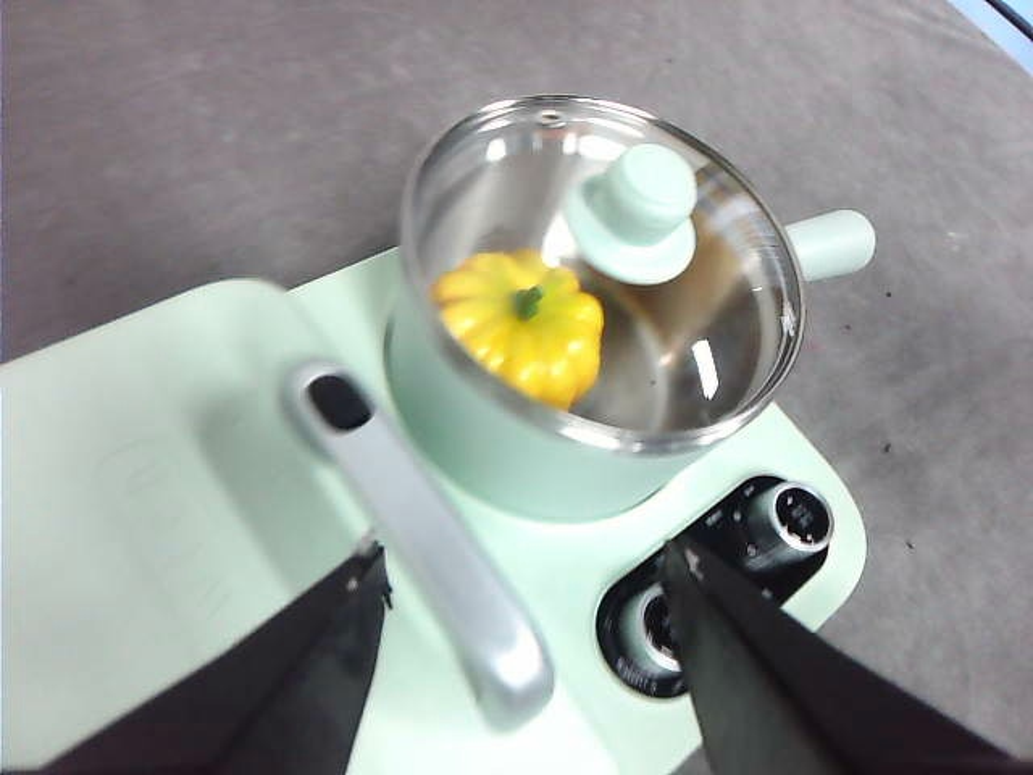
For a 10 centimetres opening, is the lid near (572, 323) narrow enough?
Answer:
No
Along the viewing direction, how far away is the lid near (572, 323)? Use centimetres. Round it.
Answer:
31 centimetres
